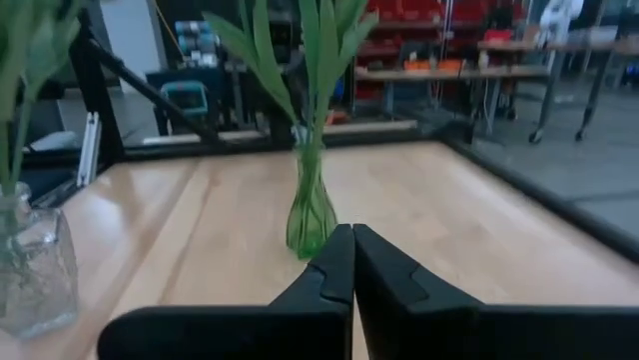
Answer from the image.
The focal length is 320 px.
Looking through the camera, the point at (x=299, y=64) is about 48 cm away.
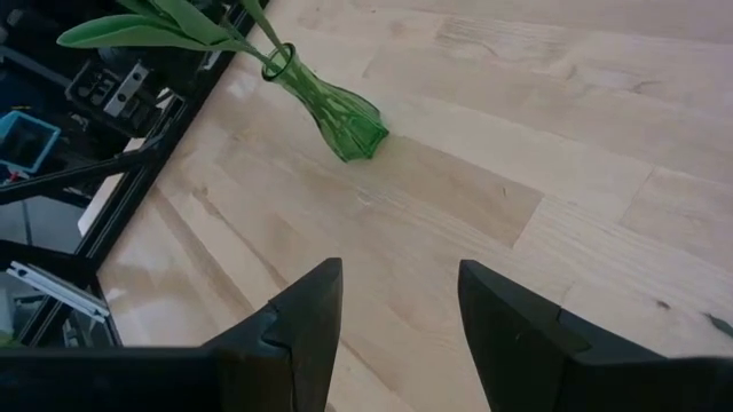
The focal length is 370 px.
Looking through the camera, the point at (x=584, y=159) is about 27 cm away.
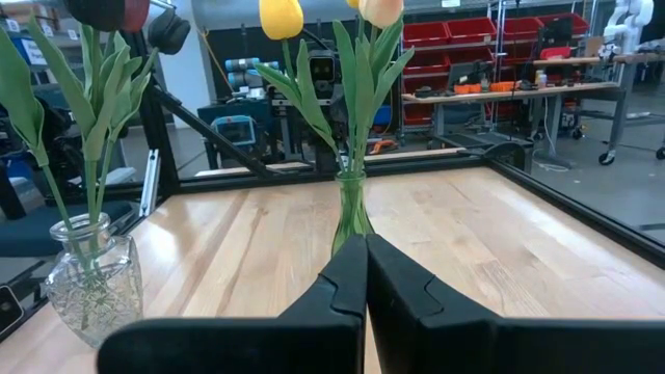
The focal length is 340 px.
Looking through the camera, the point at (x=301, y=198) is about 68 cm away.
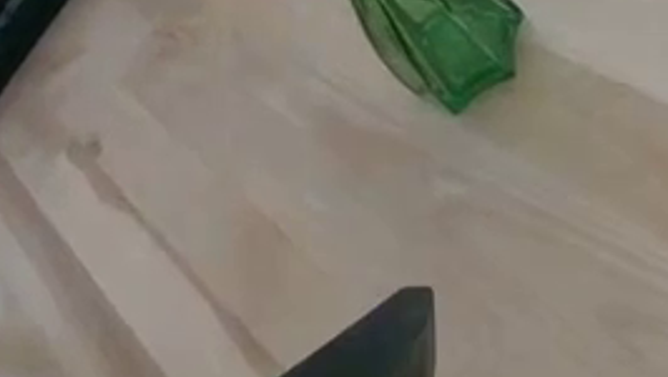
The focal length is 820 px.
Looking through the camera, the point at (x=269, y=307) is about 40 cm away.
